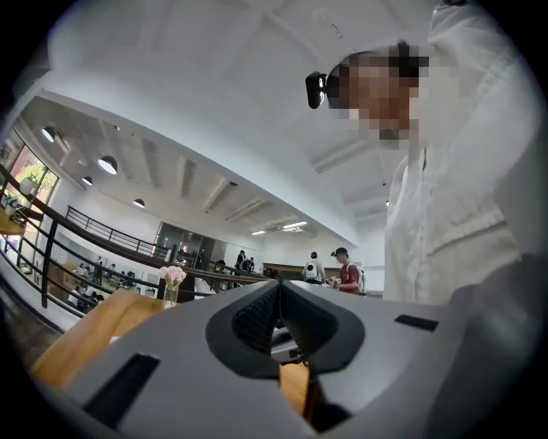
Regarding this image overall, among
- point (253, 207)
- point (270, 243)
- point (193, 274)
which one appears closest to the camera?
point (193, 274)

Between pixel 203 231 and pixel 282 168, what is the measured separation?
5.36 m

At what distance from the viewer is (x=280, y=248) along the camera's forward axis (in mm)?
6160

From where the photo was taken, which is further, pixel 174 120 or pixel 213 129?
pixel 213 129

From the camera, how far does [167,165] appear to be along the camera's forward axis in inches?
144.01

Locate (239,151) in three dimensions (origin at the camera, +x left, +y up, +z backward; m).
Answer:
(0.501, 0.936, -1.632)

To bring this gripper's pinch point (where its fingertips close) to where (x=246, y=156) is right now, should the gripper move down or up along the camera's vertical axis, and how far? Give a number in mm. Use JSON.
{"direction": "up", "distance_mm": 937}

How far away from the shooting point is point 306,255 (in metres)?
5.50

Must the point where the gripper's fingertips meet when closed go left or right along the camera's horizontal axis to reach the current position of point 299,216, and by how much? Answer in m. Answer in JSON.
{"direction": "right", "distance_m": 0.440}

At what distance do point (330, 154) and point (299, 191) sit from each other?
1.24m

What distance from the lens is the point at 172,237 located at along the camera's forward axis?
5061 mm

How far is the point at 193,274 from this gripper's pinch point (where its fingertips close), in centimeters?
126.1

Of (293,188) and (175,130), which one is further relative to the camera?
(293,188)

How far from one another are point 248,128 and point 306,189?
1.53 meters

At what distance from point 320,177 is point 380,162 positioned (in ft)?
4.78

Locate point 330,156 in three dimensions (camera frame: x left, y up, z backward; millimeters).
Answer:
(-1166, 1342, -2494)

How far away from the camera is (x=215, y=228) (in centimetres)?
619.3

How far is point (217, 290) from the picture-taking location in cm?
335.9

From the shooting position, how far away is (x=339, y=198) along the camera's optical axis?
3562 mm

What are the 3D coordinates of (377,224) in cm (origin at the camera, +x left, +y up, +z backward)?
(-347.0, -17.6, -375.8)

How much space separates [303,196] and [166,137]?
7.318 feet

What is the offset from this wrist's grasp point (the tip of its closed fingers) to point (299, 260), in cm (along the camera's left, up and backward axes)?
(-105.2, -179.5, -548.8)

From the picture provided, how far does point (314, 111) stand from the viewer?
1851 mm

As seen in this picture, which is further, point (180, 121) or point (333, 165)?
point (333, 165)

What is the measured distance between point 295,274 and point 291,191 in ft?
4.35

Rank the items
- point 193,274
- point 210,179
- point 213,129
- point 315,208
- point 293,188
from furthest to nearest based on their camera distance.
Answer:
point 210,179 > point 315,208 > point 293,188 > point 213,129 > point 193,274

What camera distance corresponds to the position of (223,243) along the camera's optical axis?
6464 millimetres
